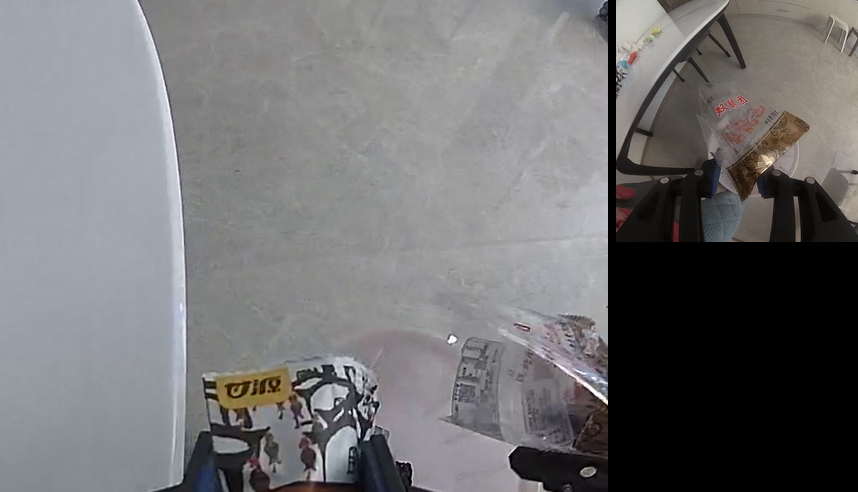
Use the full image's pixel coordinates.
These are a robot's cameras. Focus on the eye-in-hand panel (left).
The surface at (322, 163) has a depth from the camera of 47 in.
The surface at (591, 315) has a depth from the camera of 45 in.
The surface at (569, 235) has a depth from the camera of 49 in.
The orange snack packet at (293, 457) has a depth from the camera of 4 in.
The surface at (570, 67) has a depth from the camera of 66 in.
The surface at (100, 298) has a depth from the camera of 8 in.
